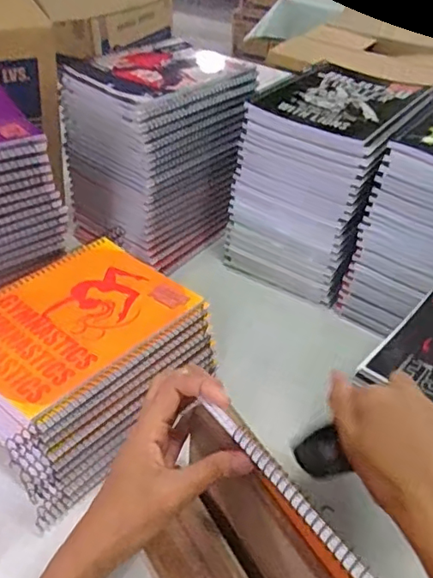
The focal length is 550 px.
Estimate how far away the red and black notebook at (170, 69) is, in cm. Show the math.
Opposite edges: (60, 79), (255, 66)
True span ~ 24.3 cm
Apparent span = sqrt((255 - 60)**2 + (79 - 66)**2) = 195 px
Depth = focal length * true span / apparent span = 550 * 24.3 / 195 = 68.5 cm
